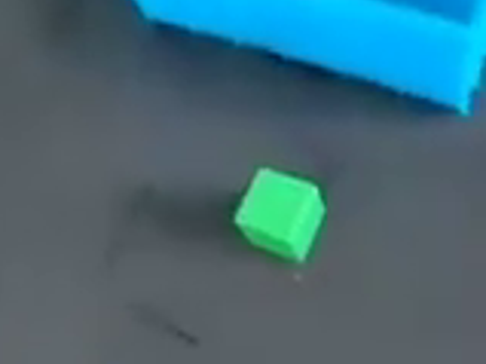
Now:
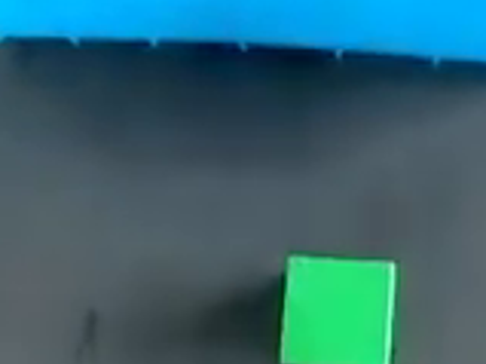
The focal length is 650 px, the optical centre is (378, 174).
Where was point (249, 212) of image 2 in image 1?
[258, 153]
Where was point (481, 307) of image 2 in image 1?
[372, 242]
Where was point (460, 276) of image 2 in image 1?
[366, 221]
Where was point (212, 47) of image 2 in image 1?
[271, 56]
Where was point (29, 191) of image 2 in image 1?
[138, 111]
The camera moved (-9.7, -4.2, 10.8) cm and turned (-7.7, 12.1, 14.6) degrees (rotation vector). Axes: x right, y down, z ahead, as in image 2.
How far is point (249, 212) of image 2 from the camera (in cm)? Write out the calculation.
Same point in image 1: (258, 153)
Lens distortion: small
With the camera's turn undone = (258, 153) rotated by (7.7, -12.1, -14.6) degrees = (94, 113)
Shift in x = 94 − 249 = -155 px
Pixels from centre = 94 − 378 = -284 px
Depth = (focal length × move right − pixels from centre × move ahead) ÷ shift = (650 × (-9.7) − (-284) × 10.8) ÷ (-155) = (-6305 − (-3067.2)) ÷ (-155) = -3237.8 ÷ (-155) = 20.9 cm
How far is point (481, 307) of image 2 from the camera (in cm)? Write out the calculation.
Same point in image 1: (372, 242)
Lens distortion: small
With the camera's turn undone = (372, 242) rotated by (7.7, -12.1, -14.6) degrees = (241, 173)
Shift in x = 241 − 481 = -240 px
Pixels from centre = 241 − 378 = -137 px
Depth = (focal length × move right − pixels from centre × move ahead) ÷ shift = (650 × (-9.7) − (-137) × 10.8) ÷ (-240) = (-6305 − (-1479.6)) ÷ (-240) = -4825.4 ÷ (-240) = 20.1 cm
